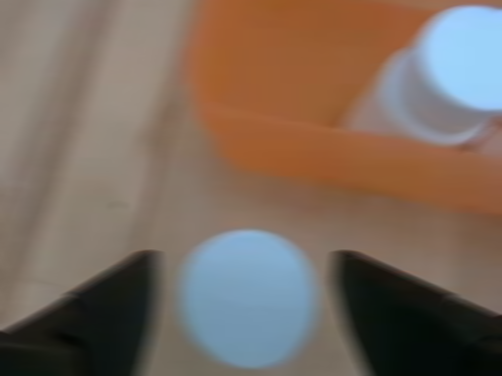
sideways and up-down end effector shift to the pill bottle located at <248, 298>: 0.1 cm to the right, 0.5 cm down
